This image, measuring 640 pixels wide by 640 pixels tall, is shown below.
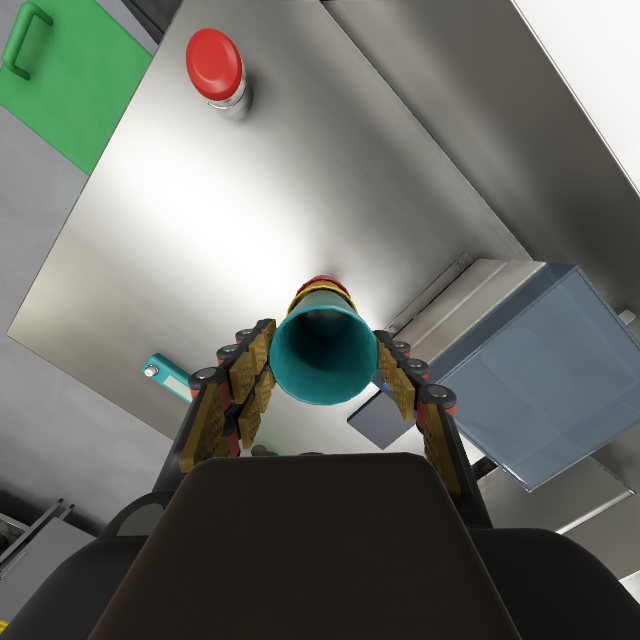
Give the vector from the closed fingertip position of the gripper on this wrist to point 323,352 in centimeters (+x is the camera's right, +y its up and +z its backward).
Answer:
(0.1, -0.8, -6.6)

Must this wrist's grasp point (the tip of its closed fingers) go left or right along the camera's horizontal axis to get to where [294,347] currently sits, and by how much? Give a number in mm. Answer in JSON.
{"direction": "left", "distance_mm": 26}

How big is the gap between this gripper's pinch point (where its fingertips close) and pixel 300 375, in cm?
3.6

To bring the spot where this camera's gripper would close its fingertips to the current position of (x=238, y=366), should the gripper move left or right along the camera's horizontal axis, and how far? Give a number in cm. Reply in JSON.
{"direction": "left", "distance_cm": 4.0}

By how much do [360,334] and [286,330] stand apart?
0.061 m

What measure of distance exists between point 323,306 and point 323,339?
0.115 metres

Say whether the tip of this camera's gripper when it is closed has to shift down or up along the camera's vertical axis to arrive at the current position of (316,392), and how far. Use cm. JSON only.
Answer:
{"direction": "down", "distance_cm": 3.0}

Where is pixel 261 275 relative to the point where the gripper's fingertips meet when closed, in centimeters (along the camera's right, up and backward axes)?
(-9.7, 9.6, -22.1)

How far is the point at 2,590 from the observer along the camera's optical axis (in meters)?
1.352

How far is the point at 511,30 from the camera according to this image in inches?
7.17

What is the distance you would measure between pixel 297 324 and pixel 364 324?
106mm

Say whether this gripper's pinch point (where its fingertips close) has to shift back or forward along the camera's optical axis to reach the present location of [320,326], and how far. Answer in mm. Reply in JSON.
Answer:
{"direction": "forward", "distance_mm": 88}

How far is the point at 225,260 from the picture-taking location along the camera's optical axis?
38.1cm

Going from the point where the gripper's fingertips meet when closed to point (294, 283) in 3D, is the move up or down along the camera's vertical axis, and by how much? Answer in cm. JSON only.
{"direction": "up", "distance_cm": 8.3}

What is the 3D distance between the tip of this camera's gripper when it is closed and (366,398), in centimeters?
32.5

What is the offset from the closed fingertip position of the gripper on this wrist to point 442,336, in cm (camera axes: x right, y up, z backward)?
(15.6, 0.2, -14.5)

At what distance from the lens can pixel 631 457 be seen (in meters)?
0.491

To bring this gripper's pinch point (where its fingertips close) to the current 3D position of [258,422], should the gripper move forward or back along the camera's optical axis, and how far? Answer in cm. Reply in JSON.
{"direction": "back", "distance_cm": 3.6}

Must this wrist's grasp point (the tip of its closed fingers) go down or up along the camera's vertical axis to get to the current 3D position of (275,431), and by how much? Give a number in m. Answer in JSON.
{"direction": "down", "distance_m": 0.199}

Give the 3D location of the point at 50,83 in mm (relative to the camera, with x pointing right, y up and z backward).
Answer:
(-586, 514, -521)
